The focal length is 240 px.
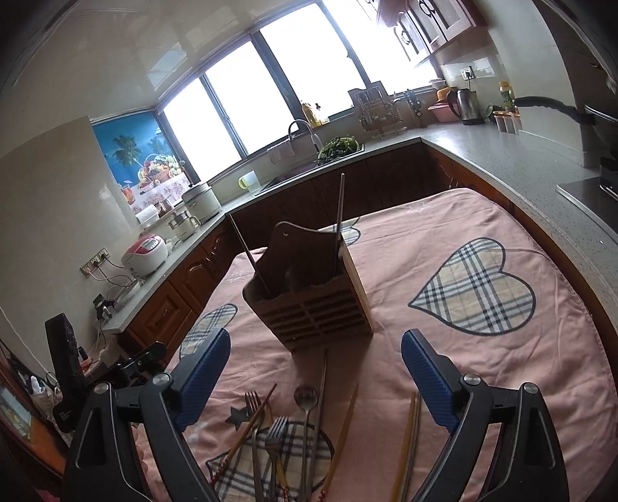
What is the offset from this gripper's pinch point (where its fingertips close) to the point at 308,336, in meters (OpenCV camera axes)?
(-0.009, 0.072, 0.222)

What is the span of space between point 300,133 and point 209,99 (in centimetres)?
110.4

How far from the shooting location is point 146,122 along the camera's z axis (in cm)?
171.3

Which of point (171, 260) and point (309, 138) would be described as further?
point (309, 138)

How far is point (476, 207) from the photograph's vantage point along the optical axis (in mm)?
446

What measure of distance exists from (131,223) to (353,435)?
1.965 meters

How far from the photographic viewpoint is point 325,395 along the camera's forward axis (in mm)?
283

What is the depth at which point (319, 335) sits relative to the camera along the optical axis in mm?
348

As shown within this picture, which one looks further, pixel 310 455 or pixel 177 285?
pixel 177 285

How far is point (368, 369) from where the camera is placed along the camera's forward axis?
28.9 cm

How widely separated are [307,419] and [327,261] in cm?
22.1

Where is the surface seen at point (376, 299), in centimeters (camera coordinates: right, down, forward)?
(10.6, 5.9, 39.1)

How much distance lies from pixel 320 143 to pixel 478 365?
1.783 metres

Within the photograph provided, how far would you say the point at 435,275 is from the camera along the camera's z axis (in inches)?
14.48

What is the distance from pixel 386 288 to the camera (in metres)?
0.401

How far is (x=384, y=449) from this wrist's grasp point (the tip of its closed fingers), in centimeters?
18.8

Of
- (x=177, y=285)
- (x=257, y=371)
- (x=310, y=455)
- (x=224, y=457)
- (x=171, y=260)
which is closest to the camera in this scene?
(x=310, y=455)

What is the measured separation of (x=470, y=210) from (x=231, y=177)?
2.142 meters

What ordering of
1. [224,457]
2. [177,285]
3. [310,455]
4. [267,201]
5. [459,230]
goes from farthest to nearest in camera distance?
1. [267,201]
2. [177,285]
3. [459,230]
4. [224,457]
5. [310,455]

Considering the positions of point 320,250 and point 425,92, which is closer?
point 320,250

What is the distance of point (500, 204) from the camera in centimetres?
45.6

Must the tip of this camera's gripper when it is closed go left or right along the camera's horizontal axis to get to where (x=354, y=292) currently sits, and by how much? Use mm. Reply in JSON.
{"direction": "right", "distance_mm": 50}

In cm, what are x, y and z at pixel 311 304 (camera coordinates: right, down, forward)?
(-0.3, 5.2, 31.3)

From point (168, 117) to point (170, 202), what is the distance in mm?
1096

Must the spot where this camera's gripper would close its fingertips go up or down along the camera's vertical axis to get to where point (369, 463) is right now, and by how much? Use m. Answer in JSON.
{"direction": "down", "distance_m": 0.176}

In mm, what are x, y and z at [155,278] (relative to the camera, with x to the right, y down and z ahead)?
(-895, 75, 1122)

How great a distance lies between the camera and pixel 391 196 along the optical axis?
1.358m
